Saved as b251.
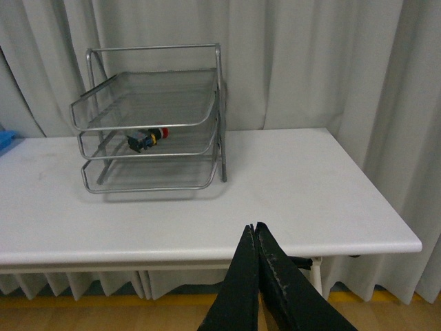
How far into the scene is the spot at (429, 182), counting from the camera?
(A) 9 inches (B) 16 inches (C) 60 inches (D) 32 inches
D
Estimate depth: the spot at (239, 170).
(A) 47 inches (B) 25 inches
B
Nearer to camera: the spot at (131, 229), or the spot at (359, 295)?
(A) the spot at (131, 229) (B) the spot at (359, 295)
A
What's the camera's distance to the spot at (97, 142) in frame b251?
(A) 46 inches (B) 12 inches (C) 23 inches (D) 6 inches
C
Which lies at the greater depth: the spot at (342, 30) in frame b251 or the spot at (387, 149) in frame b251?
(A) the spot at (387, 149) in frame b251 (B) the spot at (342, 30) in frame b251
A
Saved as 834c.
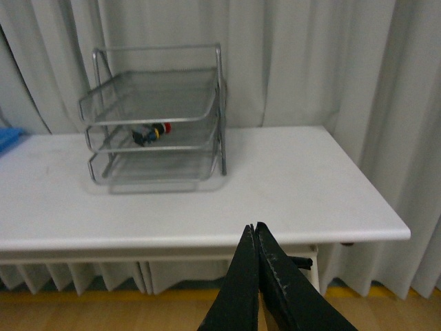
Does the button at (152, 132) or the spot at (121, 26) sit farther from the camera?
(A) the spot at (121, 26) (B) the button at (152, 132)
A
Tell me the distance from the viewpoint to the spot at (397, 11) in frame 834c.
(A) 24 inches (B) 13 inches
A
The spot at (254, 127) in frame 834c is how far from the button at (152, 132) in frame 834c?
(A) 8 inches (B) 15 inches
B
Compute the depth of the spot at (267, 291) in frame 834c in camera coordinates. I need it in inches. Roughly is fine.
3 inches.
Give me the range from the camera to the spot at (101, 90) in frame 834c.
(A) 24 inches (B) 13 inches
A
